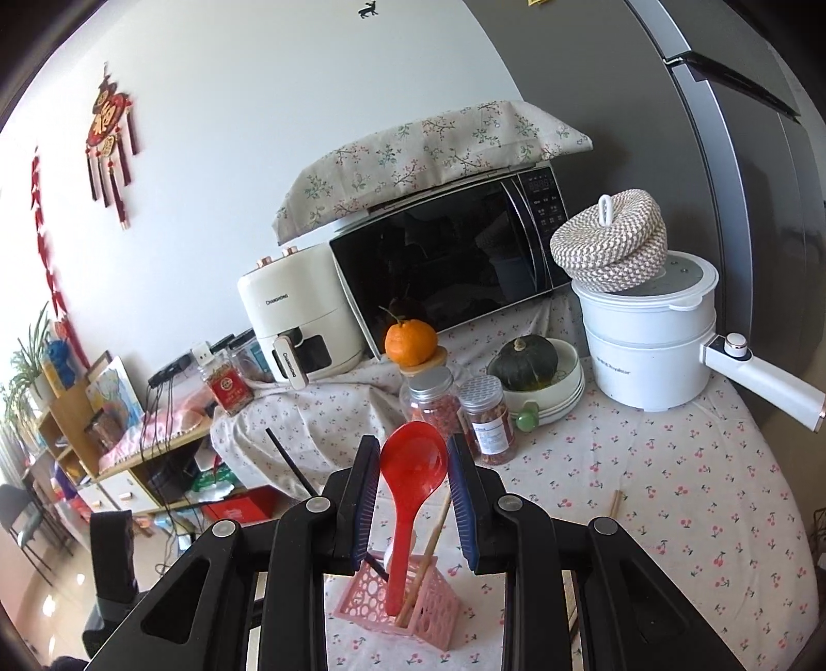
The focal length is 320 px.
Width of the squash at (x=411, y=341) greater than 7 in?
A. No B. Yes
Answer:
A
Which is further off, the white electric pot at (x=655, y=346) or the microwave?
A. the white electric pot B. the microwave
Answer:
B
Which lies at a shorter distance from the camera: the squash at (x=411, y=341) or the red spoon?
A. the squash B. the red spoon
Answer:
B
